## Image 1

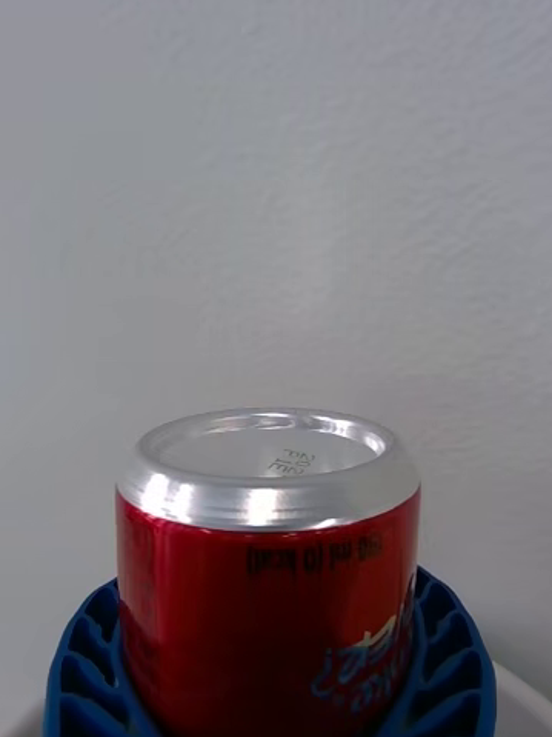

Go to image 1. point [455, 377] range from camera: 7.3 inches
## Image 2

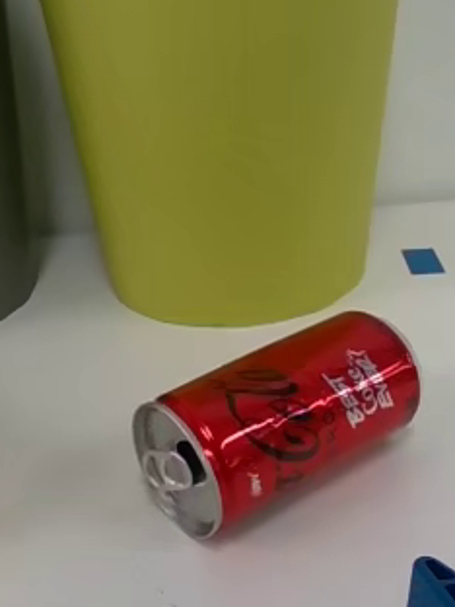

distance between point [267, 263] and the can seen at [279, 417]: 6.1 inches
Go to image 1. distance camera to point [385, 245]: 7.0 inches
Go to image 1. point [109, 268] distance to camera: 8.3 inches
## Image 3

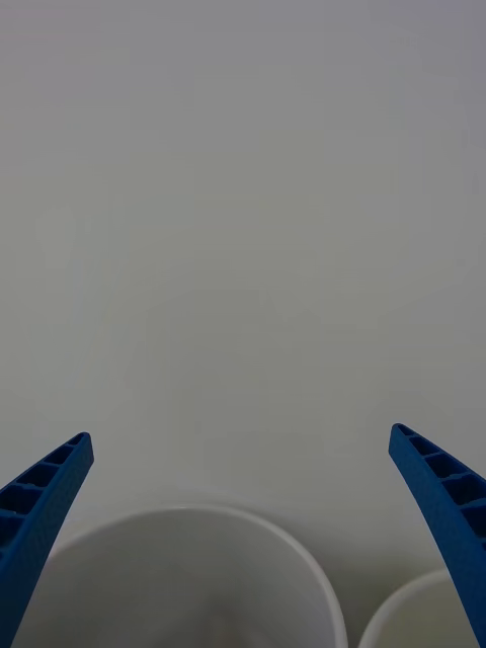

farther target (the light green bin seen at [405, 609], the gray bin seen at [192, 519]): the gray bin
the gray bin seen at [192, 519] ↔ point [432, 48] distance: 15.7 inches
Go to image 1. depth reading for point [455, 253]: 6.8 inches
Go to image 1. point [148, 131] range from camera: 7.5 inches
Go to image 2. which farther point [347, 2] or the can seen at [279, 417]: point [347, 2]
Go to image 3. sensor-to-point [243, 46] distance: 12.5 inches
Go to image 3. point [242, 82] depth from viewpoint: 12.5 inches
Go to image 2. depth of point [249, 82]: 14.2 inches
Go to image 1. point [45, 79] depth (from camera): 7.7 inches
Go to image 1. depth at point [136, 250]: 8.1 inches
